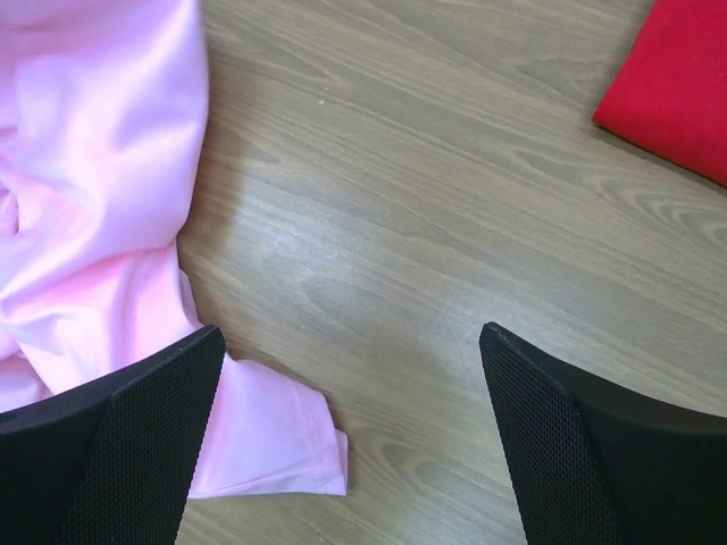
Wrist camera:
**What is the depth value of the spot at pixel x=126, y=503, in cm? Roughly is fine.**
9

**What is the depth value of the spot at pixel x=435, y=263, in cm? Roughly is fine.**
29

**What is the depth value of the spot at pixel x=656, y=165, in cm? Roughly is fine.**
29

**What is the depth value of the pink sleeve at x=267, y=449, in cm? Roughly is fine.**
26

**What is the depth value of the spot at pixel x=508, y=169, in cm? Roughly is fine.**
30

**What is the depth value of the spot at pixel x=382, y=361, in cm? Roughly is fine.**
28

